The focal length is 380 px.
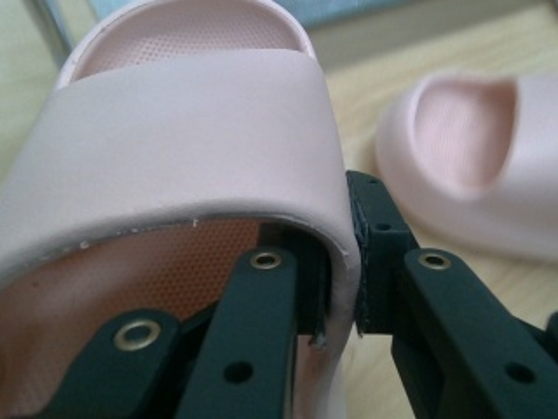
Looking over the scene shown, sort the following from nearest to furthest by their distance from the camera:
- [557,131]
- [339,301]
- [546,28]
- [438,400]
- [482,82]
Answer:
[438,400], [339,301], [557,131], [482,82], [546,28]

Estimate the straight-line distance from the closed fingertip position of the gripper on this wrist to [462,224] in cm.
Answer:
10.2

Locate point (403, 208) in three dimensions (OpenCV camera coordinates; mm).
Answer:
(63, 0, 187)

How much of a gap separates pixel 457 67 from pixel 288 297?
10.34 inches

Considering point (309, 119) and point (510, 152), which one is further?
point (510, 152)

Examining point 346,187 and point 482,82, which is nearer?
point 346,187

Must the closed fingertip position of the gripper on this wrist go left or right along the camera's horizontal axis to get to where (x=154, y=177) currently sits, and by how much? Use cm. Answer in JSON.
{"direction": "left", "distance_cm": 3.7}

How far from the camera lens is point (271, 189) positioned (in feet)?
0.249

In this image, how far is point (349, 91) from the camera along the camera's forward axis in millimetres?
244

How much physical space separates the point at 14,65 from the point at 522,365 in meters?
0.287

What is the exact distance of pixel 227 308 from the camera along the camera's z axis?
0.064 metres

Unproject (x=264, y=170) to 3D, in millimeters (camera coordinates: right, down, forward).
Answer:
(-3, -8, 79)

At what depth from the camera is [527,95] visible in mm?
173

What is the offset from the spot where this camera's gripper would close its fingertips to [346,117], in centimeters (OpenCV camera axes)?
(3.0, -5.2, 12.7)

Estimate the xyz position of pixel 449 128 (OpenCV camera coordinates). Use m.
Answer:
(0.095, -0.045, 0.205)

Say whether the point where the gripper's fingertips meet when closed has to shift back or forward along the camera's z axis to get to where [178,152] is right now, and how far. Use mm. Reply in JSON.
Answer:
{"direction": "back", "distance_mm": 27}

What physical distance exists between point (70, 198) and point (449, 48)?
284 mm

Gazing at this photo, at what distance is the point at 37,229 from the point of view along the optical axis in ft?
0.240

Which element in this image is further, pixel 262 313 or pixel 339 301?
pixel 339 301

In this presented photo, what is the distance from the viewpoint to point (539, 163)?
0.155 metres

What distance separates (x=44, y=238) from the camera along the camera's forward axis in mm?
72

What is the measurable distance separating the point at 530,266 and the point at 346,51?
18.0cm

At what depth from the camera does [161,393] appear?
0.184 ft

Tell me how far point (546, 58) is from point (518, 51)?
0.072 feet

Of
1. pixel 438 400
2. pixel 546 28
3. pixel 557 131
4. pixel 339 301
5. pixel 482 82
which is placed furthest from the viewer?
pixel 546 28

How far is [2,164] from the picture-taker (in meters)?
0.204
